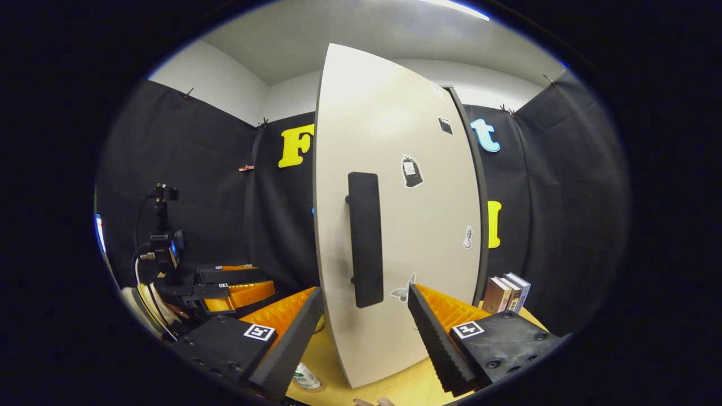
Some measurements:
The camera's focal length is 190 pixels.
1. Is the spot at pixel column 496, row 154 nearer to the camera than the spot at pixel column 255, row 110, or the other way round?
The spot at pixel column 496, row 154 is nearer the lens.
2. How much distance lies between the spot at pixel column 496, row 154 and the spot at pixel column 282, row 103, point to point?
Around 177.6 centimeters.
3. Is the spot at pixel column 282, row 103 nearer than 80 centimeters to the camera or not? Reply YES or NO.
NO
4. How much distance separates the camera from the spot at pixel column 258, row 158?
Somewhere near 106.0 centimeters.
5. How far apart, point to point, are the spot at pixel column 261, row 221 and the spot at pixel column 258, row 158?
Around 49.7 centimeters.
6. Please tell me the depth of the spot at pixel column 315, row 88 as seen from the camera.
It's roughly 127.3 centimeters from the lens.
